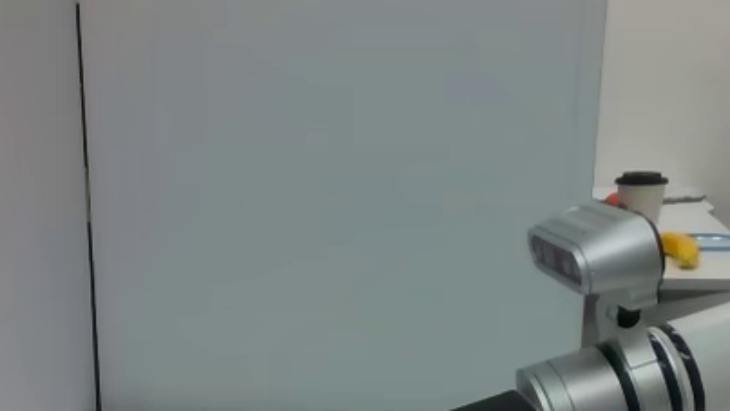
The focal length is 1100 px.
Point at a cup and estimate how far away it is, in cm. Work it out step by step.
Location: (640, 189)
Edge pixels: (618, 189), (664, 199)
Size in the image = sqrt((664 - 618)^2 + (199 - 189)^2) = 47 px
True size: about 8.5 cm
Distance = focal length * true size / size in the image = 1100 * 8.5 / 47 = 198.9 cm
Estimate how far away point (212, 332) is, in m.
0.898
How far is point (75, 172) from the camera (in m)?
0.871
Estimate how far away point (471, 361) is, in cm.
84.9
